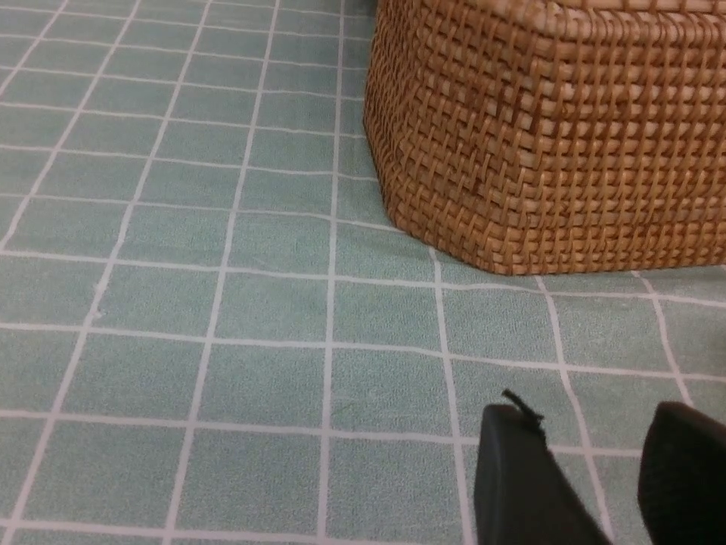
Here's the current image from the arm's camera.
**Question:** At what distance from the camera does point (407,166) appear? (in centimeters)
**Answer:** I'd say 31.7 cm.

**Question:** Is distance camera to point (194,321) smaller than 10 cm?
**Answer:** No.

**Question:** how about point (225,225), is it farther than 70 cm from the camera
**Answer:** No.

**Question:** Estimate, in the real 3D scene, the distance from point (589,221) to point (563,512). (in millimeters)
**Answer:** It's about 235 mm.

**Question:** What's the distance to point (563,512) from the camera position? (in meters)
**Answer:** Point (563,512) sits about 0.082 m away.

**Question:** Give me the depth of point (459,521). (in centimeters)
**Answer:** It's 22.1 cm away.

